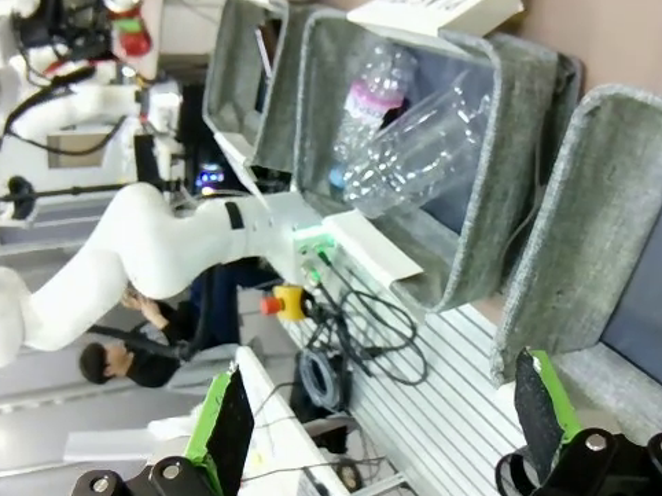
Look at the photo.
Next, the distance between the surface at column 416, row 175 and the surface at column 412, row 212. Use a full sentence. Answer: The 3D distance between the surface at column 416, row 175 and the surface at column 412, row 212 comes to 0.046 m.
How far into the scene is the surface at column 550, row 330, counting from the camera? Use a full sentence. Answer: The z-distance from the camera to the surface at column 550, row 330 is 0.364 m.
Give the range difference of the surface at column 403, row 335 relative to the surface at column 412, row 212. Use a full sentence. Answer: Seen from the camera, the surface at column 403, row 335 lies further off than the surface at column 412, row 212 by about 0.295 m.
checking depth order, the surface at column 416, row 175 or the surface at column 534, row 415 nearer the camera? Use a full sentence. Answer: Between the surface at column 416, row 175 and the surface at column 534, row 415, the one that comes first in depth is the surface at column 534, row 415.
